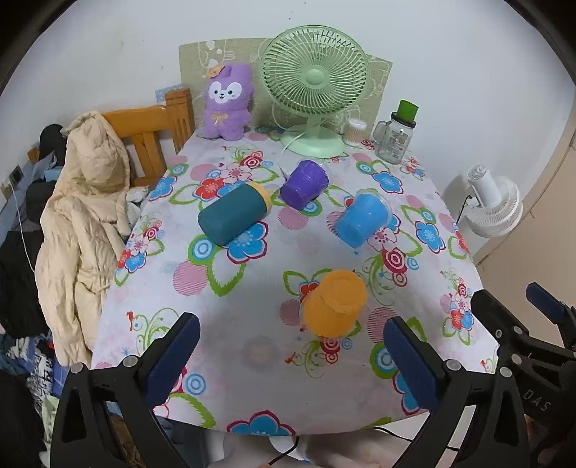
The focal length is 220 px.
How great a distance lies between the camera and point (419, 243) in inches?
15.01

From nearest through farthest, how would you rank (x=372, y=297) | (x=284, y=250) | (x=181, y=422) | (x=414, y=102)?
1. (x=181, y=422)
2. (x=372, y=297)
3. (x=284, y=250)
4. (x=414, y=102)

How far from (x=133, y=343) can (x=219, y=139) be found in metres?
0.53

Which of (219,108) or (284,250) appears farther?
(219,108)

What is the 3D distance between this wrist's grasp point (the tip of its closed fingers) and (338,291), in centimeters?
10.6

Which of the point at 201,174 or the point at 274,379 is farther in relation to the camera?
the point at 201,174

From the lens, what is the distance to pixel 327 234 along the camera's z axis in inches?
14.54

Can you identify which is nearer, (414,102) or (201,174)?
(201,174)

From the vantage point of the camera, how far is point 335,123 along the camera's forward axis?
23.15 inches

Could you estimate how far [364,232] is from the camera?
1.064 feet

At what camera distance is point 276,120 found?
587 millimetres

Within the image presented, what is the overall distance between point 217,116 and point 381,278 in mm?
531

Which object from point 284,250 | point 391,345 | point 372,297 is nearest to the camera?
point 391,345

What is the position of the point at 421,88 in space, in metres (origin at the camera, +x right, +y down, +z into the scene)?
(0.405, -0.498, 0.450)

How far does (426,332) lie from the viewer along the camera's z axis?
279 mm

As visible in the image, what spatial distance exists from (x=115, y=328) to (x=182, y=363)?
0.26 metres

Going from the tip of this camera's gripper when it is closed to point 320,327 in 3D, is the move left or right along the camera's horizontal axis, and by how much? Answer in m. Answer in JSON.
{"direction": "right", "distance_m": 0.036}

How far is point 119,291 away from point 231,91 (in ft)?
1.67

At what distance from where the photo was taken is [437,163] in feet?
2.20

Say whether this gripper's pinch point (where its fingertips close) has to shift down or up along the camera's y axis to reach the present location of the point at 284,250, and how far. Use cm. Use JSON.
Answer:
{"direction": "up", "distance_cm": 3.5}

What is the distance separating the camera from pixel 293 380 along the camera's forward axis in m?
0.23

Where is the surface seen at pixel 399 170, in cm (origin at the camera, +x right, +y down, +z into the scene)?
(30.5, -22.3, 53.3)

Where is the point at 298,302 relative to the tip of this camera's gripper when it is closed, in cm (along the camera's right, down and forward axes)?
(1.2, 3.6, 16.5)

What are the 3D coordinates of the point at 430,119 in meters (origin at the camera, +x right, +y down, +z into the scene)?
(0.467, -0.439, 0.531)

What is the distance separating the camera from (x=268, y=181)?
43.7 cm

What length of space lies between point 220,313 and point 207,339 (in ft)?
0.13

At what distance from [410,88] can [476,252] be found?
122.0 cm
